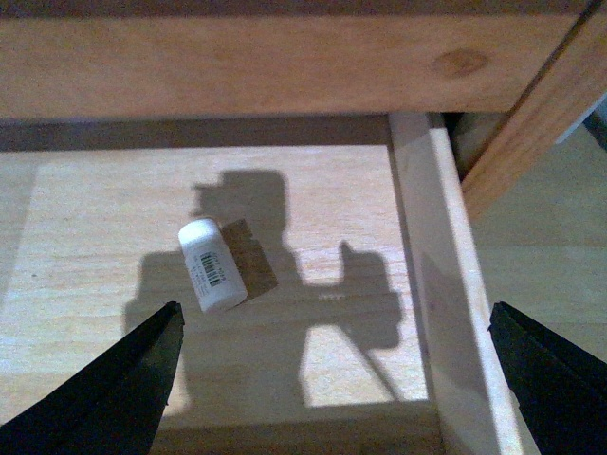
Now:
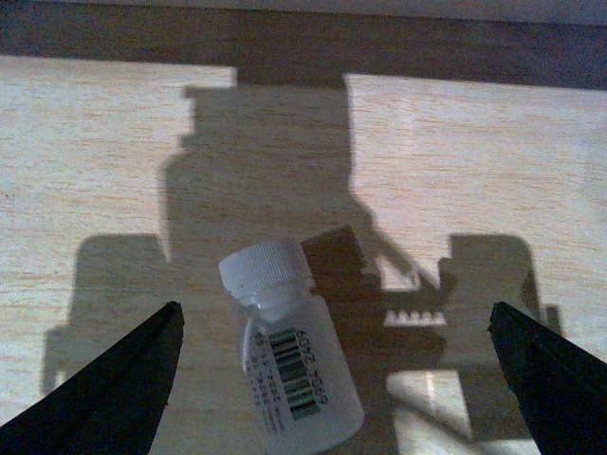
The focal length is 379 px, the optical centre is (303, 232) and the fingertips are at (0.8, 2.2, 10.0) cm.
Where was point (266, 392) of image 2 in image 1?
[199, 279]
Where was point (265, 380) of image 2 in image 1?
[198, 274]
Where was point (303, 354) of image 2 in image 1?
[214, 261]
